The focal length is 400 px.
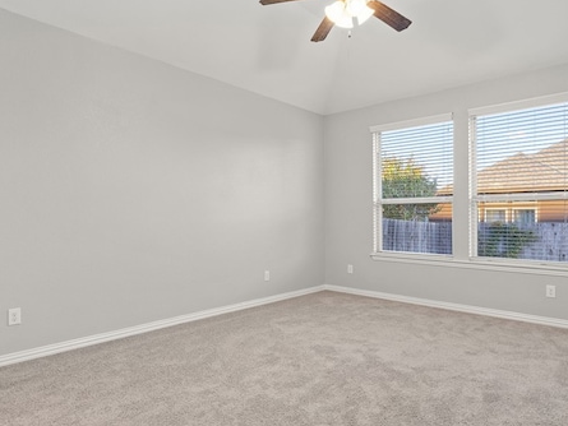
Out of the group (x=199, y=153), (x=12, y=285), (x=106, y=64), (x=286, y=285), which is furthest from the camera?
(x=286, y=285)

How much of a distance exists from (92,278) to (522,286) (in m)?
4.21

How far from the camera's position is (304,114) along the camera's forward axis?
5601mm

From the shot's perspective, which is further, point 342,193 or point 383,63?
point 342,193

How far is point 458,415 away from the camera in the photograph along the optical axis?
2181 mm

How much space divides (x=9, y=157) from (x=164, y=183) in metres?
1.31

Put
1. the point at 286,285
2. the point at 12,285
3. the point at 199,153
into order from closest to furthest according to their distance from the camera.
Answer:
the point at 12,285 → the point at 199,153 → the point at 286,285

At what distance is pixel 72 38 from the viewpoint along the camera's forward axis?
3.36 meters

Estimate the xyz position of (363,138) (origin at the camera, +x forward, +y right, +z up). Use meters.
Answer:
(5.48, 1.08, 1.02)

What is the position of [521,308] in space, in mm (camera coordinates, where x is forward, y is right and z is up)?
(4147, 2477, -995)

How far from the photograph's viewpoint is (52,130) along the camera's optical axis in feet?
10.7

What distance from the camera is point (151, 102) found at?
12.8 ft

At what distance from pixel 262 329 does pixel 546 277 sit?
2.90 meters

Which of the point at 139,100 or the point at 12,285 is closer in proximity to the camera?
the point at 12,285

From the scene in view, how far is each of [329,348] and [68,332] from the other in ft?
7.16

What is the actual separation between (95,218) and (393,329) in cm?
293

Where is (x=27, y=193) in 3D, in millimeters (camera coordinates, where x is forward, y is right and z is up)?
(3118, -1996, 151)

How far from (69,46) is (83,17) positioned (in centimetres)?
27

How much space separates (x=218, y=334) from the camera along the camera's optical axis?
3.69 m

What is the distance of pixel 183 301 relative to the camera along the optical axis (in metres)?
4.14

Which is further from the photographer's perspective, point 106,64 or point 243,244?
point 243,244

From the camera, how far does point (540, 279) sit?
13.2 ft

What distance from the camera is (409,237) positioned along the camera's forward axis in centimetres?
514
